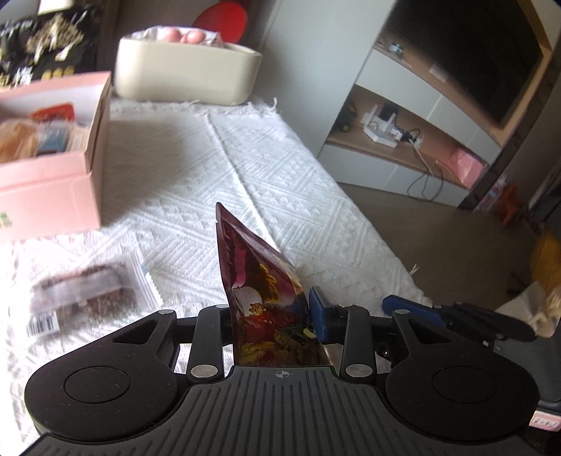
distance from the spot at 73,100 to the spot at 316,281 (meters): 0.344
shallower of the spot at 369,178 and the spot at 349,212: spot at 349,212
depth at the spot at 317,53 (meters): 0.860
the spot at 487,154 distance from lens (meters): 1.620
